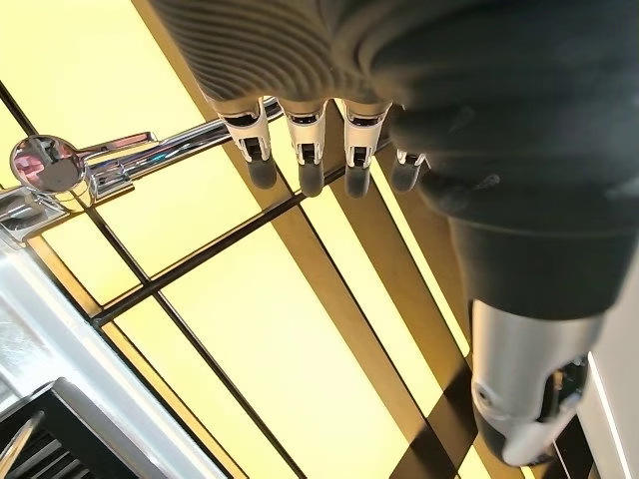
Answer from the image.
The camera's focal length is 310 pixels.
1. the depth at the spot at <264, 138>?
Somewhere near 13.3 cm.
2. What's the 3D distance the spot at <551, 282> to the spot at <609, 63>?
About 4.0 cm.
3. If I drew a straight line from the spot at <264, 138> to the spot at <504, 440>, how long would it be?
About 14.3 cm, straight-line.
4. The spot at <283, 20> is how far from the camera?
6.0 cm.
